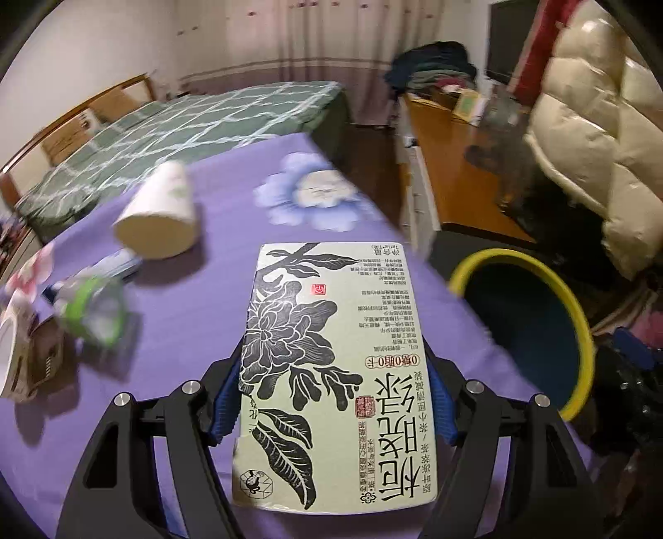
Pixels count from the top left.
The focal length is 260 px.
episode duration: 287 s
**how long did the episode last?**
287 s

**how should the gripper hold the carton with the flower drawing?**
by its sides, gently so it isn't crushed

**Camera-to-pixel column 263, row 389 range? Give it in inches. Reply in plain English.**
Judging by eye, pixel column 263, row 389 is 3.3 inches from the camera.

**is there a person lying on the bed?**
no, nobody's on it

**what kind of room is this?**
a bedroom

